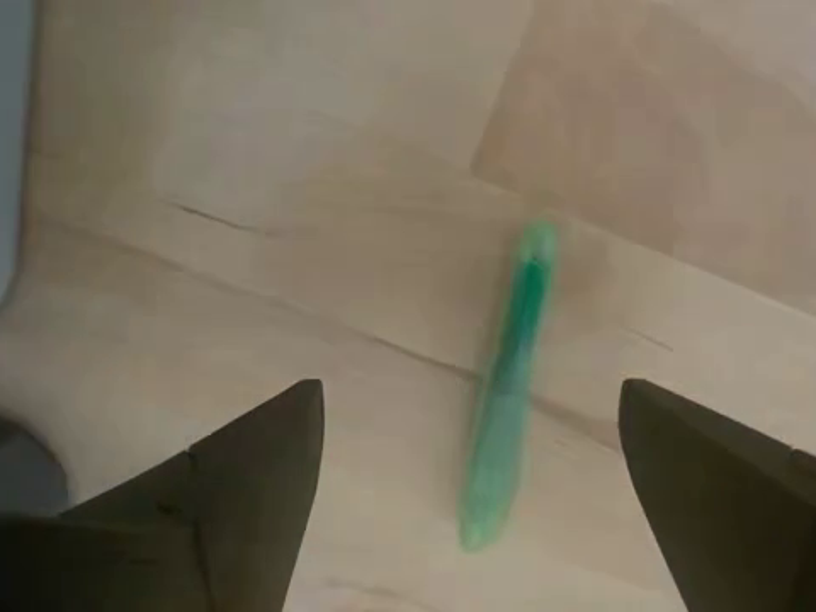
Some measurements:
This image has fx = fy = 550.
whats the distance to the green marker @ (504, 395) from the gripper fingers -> ~36 mm
